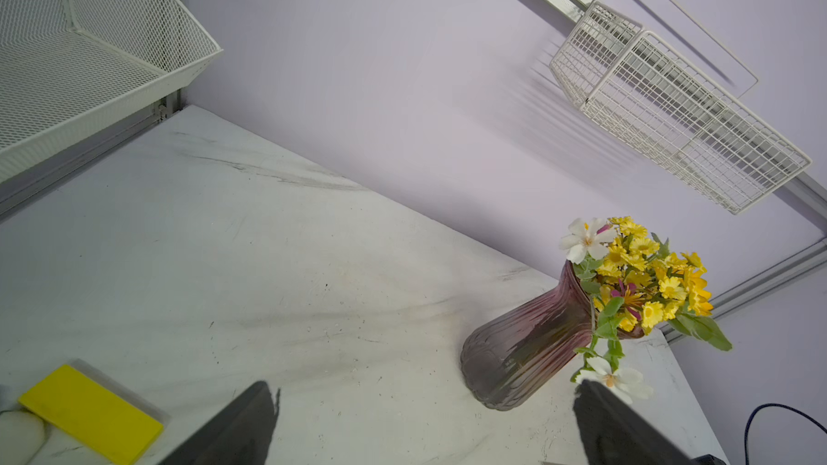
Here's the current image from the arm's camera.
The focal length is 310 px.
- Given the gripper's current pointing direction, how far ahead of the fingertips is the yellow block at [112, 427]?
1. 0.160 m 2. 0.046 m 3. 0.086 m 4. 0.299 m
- 3
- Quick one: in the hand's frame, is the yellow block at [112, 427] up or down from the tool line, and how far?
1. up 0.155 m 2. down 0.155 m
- 2
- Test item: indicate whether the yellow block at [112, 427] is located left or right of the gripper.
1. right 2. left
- 2
